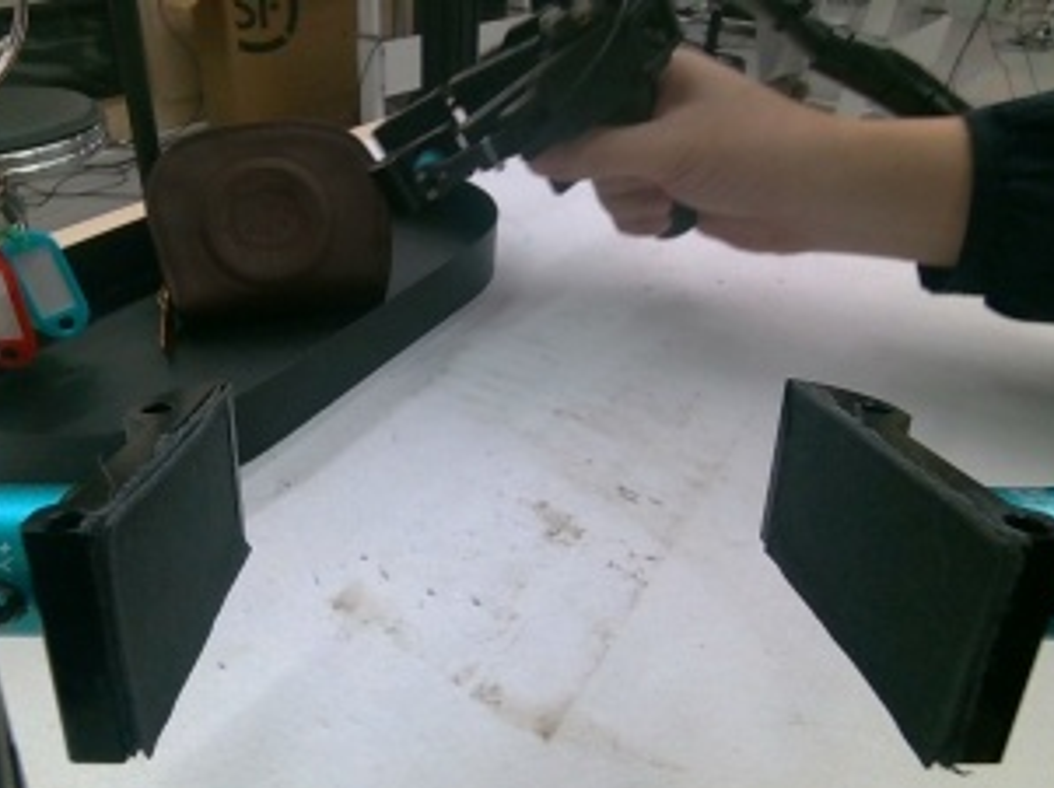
the brown rounded leather pouch depth (from camera) ... 322 millimetres
the brown rounded leather pouch_width ... 101 millimetres
